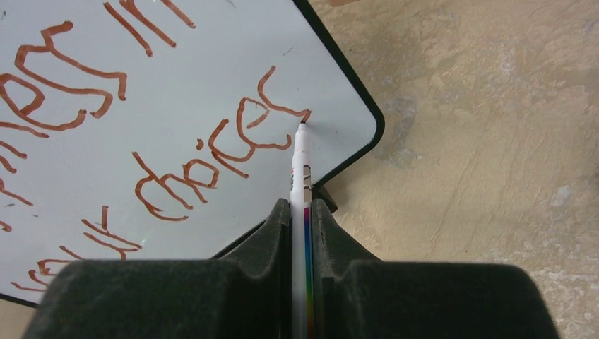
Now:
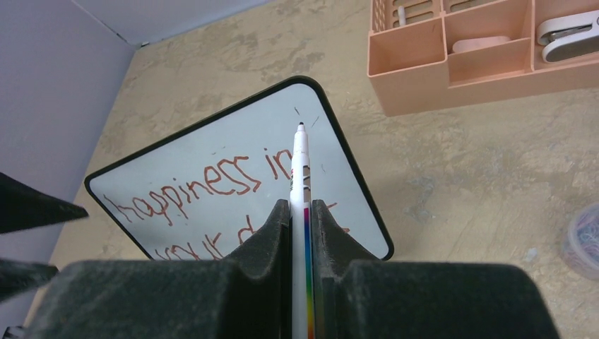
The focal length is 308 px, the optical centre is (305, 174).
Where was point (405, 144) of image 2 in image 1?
[365, 48]
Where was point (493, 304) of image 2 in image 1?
on the gripper
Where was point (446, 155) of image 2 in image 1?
[429, 60]
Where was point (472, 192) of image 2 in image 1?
[472, 113]
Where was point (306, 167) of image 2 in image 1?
moved
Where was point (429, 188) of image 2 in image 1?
[408, 114]
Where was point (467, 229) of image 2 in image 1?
[469, 169]
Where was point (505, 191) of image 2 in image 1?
[521, 107]
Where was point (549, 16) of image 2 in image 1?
out of view
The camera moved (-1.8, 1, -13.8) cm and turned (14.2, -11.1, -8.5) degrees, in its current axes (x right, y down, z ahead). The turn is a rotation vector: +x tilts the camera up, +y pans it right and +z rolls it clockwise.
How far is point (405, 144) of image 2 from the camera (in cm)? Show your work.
In image 1: (365, 48)
Lens distortion: small
With the camera's turn undone = (365, 48) rotated by (-14.2, 11.1, 8.5) degrees = (437, 140)
Shift in x = 437 - 405 = 32 px
Pixels from centre = 437 - 305 = 132 px
Depth = (focal length · move right - pixels from centre · move ahead) / shift = (308 · (-1.8) - 132 · (-13.8)) / 32 = (-554.4 - (-1821.6)) / 32 = 1267.2 / 32 = 39.6 cm
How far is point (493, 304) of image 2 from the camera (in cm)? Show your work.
In image 1: it moves with the camera, so can't triangulate
Estimated depth ≈ 3.2 cm
